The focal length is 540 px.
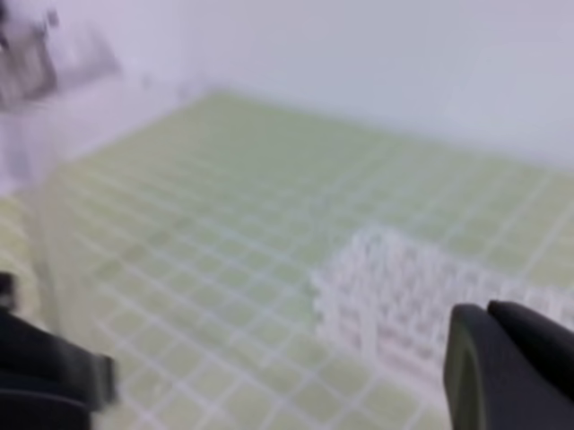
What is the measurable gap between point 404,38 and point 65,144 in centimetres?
65.1

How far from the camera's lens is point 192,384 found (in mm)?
504

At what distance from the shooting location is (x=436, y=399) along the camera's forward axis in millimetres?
455

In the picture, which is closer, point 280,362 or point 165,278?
point 280,362

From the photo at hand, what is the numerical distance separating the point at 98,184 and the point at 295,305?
0.449m

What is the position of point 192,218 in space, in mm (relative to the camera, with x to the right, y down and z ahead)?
(-117, -17, 749)

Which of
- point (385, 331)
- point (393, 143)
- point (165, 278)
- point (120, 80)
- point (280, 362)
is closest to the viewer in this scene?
point (385, 331)

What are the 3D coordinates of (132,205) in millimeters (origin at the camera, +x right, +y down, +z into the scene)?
(-212, -36, 800)

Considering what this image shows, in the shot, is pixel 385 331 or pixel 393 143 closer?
pixel 385 331

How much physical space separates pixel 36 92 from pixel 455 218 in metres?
1.061

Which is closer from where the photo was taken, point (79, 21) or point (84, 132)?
point (84, 132)

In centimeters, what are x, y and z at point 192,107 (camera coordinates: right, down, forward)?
(-17.1, -24.6, 109.9)

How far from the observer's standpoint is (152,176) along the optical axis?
870 mm

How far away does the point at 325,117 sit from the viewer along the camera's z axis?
3.180 feet

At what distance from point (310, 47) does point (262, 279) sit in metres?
0.487

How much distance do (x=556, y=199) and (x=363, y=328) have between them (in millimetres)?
355

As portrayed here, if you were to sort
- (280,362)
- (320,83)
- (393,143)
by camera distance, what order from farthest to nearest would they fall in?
(320,83)
(393,143)
(280,362)

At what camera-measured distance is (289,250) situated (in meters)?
0.658

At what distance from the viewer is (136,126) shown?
105.6cm

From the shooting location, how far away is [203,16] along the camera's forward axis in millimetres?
1082

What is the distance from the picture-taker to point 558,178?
2.340 ft

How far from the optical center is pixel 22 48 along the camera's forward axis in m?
1.252

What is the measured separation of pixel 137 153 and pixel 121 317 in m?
0.427
